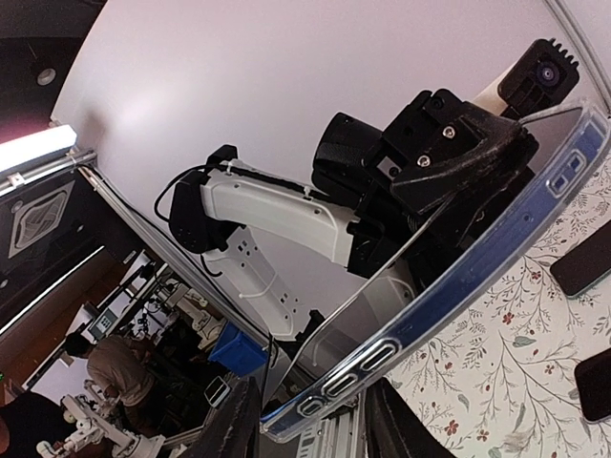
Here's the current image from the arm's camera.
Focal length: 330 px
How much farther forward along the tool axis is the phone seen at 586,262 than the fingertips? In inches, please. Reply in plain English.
The fingertips would draw even with the phone seen at 586,262 after a forward move of 7.6 inches.
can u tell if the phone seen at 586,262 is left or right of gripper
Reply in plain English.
Relative to the gripper, the phone seen at 586,262 is on the right.
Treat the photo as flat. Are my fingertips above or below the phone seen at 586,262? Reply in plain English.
The fingertips appear below the phone seen at 586,262 in the photo.
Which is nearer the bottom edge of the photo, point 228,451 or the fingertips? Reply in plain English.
Point 228,451 is closer to the bottom edge than the fingertips.
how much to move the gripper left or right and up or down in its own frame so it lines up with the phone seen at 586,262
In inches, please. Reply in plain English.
In gripper coordinates, pointing the fingers straight at the phone seen at 586,262 calls for a shift of 13.9 inches to the right and 3.2 inches down.
